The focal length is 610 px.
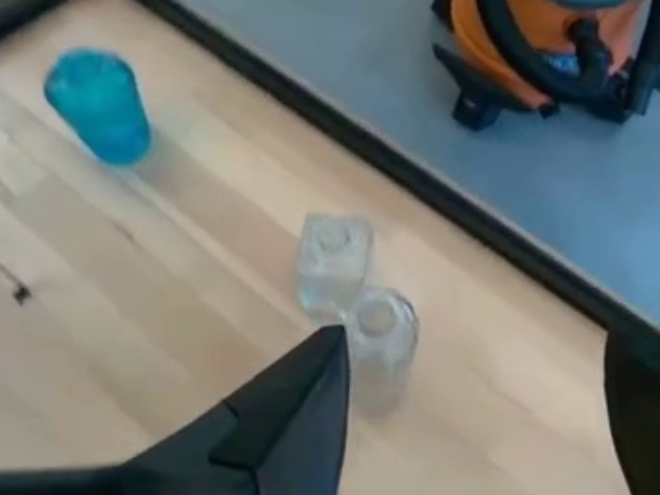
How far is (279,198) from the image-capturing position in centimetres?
55.8

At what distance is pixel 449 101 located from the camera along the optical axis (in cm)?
167.0

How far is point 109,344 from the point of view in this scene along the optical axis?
50.1cm

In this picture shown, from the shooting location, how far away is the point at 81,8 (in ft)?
2.221

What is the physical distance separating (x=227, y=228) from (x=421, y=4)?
154.3cm

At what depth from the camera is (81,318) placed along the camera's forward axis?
0.513 m

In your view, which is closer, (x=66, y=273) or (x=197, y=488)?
(x=197, y=488)

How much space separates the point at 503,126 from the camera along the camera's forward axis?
64.32 inches

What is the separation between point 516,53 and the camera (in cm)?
117.7

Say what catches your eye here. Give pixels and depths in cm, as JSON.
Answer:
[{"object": "teal vase", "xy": [96, 103], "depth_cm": 51.5}]

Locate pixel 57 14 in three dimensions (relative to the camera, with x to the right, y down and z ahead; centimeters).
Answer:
(-27.8, -24.2, 67.3)

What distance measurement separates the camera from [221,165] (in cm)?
57.8

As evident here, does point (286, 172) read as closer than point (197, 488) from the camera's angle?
No

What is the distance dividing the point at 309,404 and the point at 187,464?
0.020m

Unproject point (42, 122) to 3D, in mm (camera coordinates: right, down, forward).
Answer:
(-265, -116, 607)

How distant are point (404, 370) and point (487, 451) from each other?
0.386 feet

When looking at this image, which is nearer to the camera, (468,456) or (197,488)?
(197,488)
